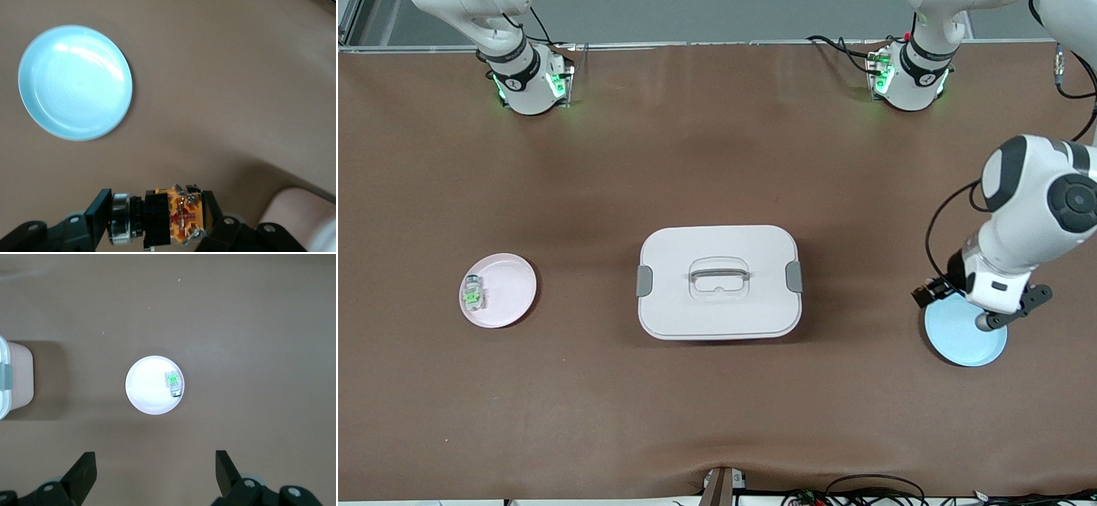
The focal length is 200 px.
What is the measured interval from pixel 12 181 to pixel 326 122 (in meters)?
0.594

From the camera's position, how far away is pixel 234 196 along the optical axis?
0.395 m

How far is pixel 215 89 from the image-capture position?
364 millimetres

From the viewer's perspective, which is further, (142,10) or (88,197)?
(88,197)

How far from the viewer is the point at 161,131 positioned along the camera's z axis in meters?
0.369

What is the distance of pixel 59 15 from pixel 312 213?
0.504 m

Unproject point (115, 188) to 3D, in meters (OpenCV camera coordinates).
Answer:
(-0.101, 0.113, 0.379)

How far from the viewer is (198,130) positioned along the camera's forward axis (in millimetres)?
373

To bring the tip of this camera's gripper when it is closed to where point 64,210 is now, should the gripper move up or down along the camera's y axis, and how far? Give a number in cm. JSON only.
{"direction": "down", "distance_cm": 9.2}

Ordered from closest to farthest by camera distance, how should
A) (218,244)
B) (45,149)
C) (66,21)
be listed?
1. (218,244)
2. (66,21)
3. (45,149)

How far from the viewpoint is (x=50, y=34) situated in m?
0.323

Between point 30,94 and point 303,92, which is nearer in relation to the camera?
point 30,94

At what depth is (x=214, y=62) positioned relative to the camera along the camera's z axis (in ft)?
1.172

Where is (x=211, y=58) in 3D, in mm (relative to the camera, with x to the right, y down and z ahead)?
(74, -123, 356)

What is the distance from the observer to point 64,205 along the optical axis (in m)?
0.377

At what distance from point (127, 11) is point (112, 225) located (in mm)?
333

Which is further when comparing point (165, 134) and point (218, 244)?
point (165, 134)

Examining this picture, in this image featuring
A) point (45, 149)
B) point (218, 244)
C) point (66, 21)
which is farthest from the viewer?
point (45, 149)

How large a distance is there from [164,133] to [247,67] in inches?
7.37

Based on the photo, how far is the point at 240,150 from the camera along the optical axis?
382 mm

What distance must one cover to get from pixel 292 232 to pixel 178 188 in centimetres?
26.7

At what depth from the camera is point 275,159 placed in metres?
0.389

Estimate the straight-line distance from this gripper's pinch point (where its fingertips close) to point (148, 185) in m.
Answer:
0.224

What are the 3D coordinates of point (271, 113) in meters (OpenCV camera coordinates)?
(0.188, -0.028, 0.376)

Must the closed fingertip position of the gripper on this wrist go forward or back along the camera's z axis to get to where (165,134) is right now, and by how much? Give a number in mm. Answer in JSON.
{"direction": "forward", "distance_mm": 206}

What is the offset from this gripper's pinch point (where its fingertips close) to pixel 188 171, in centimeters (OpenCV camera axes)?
(4.5, 2.0, 21.8)

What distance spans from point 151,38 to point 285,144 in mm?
315
